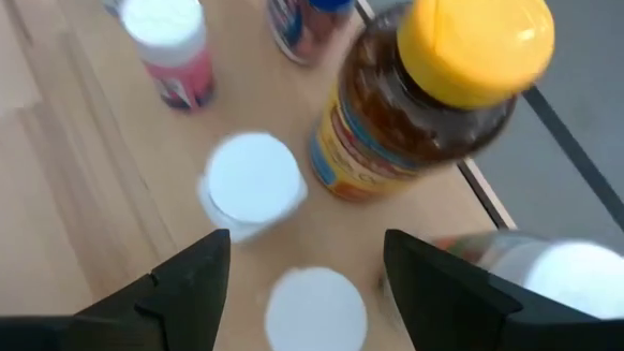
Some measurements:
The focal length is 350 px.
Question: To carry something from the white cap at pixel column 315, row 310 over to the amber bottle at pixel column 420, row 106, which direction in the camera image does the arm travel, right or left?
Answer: right

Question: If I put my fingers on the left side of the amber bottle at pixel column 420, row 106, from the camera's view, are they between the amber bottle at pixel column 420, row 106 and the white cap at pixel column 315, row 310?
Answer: yes

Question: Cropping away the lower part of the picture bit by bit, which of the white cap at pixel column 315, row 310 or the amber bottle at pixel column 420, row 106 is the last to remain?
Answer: the amber bottle

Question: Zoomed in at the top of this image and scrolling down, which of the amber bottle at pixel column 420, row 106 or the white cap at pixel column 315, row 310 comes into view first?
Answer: the amber bottle

